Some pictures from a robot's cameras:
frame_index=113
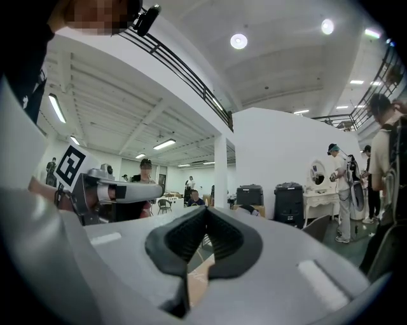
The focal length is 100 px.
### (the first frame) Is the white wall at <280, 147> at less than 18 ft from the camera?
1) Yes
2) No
1

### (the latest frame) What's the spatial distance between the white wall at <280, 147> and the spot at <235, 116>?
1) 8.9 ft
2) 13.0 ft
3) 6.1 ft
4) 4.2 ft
3

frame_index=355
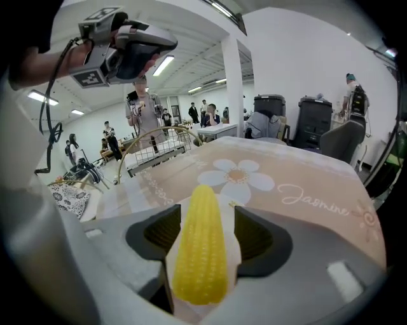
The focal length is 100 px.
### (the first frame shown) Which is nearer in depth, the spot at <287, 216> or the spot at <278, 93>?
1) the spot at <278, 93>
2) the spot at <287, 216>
2

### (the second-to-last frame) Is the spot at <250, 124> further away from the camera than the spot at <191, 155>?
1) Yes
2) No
2

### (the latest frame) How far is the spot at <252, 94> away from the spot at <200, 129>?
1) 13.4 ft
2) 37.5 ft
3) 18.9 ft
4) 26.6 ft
1

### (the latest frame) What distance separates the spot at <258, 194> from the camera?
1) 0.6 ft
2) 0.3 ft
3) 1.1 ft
1

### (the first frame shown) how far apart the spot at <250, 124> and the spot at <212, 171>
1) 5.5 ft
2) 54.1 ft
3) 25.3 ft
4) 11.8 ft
4

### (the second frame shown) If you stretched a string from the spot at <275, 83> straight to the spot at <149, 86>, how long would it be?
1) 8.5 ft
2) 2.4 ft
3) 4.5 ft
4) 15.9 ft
4

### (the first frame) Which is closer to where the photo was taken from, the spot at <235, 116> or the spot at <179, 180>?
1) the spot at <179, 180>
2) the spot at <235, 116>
2

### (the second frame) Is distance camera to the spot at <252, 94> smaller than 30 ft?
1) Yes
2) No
1

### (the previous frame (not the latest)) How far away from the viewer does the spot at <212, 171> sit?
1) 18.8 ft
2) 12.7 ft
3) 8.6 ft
1

